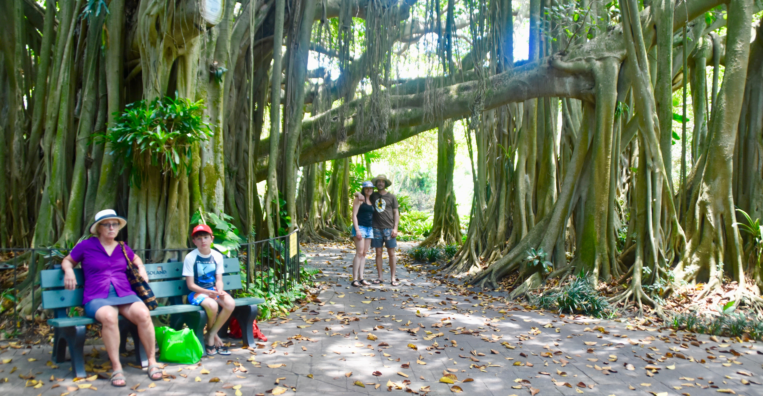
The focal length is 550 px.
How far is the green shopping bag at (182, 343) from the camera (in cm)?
379.7
